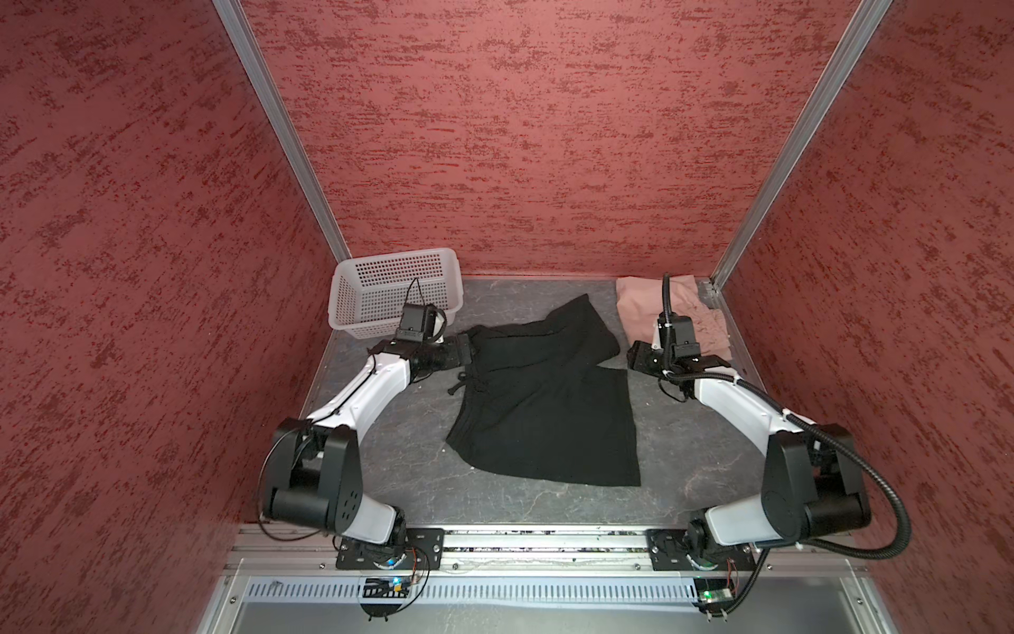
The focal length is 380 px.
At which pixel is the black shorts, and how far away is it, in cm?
(544, 397), 95.2 cm
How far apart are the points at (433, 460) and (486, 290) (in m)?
0.536
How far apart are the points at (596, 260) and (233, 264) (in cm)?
93.4
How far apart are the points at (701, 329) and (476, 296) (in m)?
0.659
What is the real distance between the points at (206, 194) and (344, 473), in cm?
58.9
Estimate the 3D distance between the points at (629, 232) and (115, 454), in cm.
115.3
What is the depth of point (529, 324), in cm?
110.7
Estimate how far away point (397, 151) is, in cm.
93.6
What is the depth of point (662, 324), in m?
0.737
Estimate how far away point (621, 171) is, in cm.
97.7
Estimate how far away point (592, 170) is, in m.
0.972
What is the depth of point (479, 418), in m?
0.900
